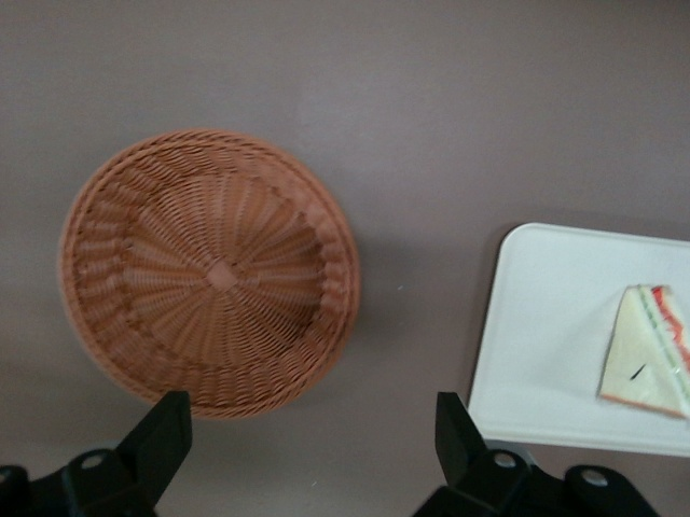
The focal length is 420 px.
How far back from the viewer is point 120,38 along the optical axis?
412mm

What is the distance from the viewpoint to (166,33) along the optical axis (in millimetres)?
413

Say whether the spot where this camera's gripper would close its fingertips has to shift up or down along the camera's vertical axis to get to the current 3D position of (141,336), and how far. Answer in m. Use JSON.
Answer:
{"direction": "down", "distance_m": 0.027}

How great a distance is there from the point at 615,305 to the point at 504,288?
135 mm

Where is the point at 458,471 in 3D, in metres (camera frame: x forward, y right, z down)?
(0.117, 0.031, 0.058)

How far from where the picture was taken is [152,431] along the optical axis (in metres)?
0.119

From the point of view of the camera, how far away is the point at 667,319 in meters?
0.458

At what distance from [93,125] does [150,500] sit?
428mm

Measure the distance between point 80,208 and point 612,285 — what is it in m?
0.568

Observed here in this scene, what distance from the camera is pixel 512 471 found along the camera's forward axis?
99 millimetres

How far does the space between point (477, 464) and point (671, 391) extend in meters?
0.451

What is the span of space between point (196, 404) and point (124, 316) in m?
0.123

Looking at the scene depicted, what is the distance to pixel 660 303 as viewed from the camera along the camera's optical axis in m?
0.469

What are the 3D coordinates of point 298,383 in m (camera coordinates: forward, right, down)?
(0.429, -0.051, 0.123)

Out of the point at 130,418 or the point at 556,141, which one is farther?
the point at 130,418

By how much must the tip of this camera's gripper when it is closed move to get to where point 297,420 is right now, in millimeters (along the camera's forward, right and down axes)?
(341, -49, 137)

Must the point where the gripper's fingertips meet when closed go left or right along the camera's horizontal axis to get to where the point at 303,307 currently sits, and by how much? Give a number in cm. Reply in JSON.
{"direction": "left", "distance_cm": 3.7}

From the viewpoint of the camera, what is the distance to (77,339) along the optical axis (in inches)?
18.74

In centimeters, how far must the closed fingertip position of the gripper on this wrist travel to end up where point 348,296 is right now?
25.3

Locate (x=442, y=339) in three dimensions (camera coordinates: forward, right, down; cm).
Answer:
(48.9, 11.1, 8.9)

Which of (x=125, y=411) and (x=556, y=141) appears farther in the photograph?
(x=125, y=411)

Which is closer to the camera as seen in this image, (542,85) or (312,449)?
(542,85)

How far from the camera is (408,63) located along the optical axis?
0.425 m

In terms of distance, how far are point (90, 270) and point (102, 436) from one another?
0.221 m

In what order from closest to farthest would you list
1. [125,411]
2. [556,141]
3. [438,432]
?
[438,432]
[556,141]
[125,411]

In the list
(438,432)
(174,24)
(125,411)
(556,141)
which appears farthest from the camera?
(125,411)

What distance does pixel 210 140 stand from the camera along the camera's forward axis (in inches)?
15.09
